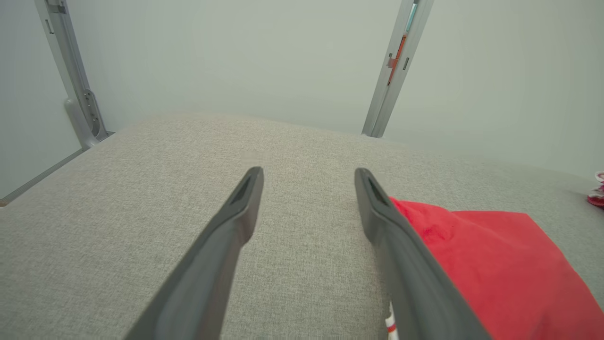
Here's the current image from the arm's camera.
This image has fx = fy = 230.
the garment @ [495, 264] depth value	20.3 cm
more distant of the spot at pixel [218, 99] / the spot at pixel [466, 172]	The spot at pixel [218, 99]
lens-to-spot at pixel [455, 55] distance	64.5 cm
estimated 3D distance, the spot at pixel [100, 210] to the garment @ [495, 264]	39.4 cm
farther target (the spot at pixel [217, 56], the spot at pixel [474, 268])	The spot at pixel [217, 56]
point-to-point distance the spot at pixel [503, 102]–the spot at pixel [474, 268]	74.6 cm
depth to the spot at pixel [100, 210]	23.5 cm
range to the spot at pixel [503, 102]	69.8 cm
